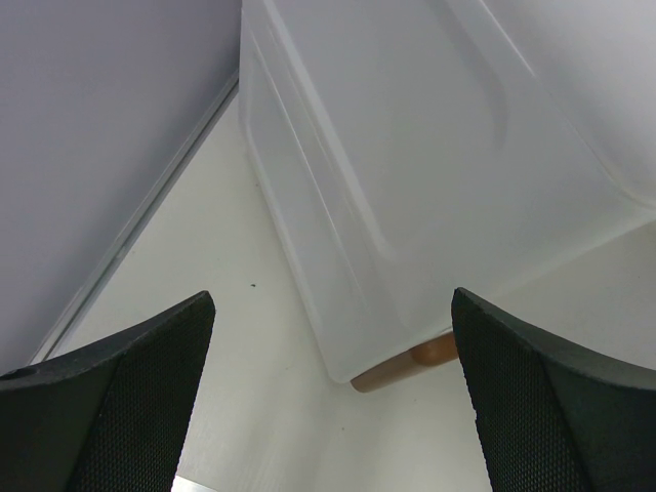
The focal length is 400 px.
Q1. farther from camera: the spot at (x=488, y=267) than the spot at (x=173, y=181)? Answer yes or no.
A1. No.

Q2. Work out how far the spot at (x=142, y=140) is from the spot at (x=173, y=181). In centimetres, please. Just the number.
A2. 7

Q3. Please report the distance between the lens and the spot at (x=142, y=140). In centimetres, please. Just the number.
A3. 54

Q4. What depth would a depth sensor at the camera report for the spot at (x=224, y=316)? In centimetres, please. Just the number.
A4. 52

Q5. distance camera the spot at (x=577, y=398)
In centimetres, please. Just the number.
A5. 6

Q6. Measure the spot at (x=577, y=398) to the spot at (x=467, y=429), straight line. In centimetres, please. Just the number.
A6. 53

